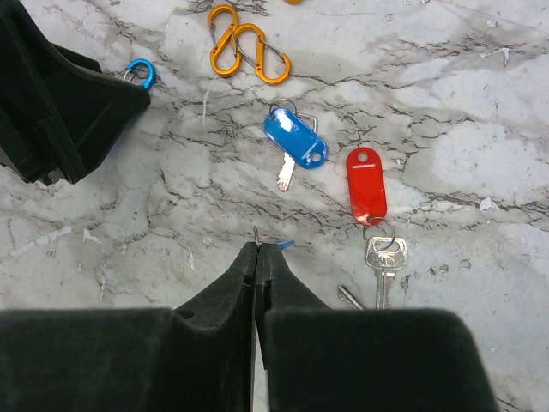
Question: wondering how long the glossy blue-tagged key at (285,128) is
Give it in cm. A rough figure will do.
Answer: Best guess, 5 cm.

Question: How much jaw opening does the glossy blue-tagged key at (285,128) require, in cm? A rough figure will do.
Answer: My estimate is 2 cm.

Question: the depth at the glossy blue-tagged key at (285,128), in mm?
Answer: It's about 220 mm away.

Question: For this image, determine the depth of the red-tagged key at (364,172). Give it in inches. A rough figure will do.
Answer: About 8 in from the camera.

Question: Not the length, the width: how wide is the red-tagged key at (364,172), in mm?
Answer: I'd say 21 mm.

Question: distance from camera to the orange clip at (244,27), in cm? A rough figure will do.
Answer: About 23 cm from the camera.

